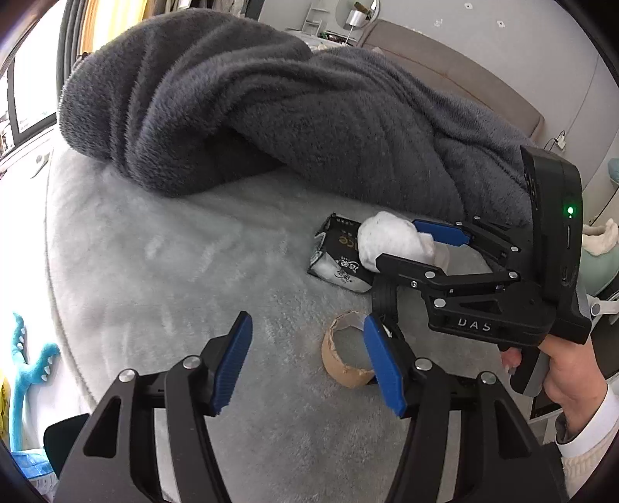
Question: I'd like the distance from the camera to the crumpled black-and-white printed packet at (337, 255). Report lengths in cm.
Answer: 19.6

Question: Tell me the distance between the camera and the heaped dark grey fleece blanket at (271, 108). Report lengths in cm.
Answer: 16.4

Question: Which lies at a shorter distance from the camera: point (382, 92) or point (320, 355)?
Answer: point (320, 355)

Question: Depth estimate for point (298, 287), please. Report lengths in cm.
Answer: 18.2

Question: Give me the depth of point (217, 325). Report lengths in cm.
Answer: 14.1

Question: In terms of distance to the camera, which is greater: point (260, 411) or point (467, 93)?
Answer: point (467, 93)

